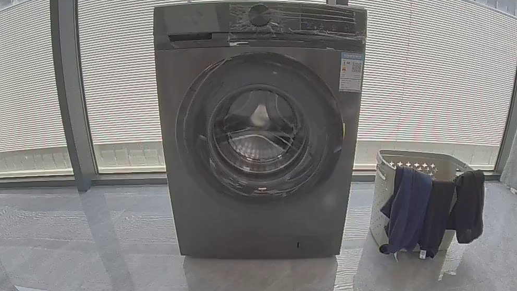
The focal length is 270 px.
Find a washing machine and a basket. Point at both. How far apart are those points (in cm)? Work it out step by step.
Washing machine: at (260, 84), depth ≈ 71.6 cm
Basket: at (444, 168), depth ≈ 107.4 cm
Offset across the image ≈ 80.7 cm
Depth offset = 107.4 − 71.6 = 35.8 cm
Total distance = √(offset across the image² + depth offset²) = √(80.7² + 35.8²) = 88.3 cm
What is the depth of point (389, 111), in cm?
156.7
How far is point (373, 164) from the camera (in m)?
1.706
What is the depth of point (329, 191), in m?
0.858
